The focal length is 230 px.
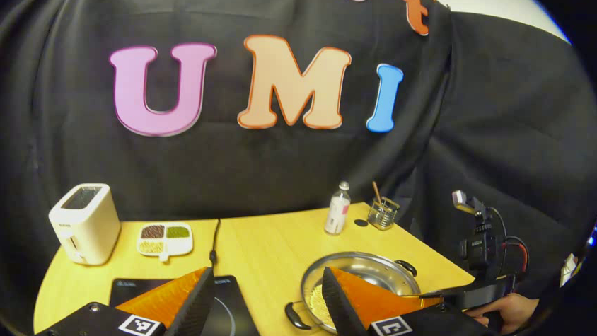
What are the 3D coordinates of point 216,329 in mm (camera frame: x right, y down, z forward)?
(-122, 299, 259)

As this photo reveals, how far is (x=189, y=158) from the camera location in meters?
0.591

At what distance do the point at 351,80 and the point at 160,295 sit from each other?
76.2cm

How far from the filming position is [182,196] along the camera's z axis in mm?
632

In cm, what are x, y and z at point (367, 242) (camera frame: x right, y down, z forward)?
(22.2, 26.1, 65.4)

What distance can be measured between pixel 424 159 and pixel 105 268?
132.1 cm

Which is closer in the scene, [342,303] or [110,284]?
[342,303]

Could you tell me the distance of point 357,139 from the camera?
0.797 meters

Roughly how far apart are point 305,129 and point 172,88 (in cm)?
41.2

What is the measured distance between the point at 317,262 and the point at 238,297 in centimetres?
18.4

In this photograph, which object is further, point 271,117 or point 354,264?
point 271,117

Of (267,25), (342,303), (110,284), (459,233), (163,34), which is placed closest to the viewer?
(342,303)

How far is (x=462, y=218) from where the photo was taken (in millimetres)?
817

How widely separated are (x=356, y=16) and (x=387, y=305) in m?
0.851

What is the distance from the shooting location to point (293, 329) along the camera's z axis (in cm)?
32.6

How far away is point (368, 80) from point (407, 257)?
66.7 centimetres

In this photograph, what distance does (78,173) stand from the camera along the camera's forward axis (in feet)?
1.481

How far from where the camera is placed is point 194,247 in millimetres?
519

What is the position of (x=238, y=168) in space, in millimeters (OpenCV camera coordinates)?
(-180, 2, 665)

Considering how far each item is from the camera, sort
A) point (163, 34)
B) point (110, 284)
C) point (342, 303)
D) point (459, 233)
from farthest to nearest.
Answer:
1. point (459, 233)
2. point (163, 34)
3. point (110, 284)
4. point (342, 303)

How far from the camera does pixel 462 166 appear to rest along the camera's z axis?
2.708 feet

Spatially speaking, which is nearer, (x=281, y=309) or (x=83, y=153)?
(x=281, y=309)

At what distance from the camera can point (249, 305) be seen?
36.9 cm
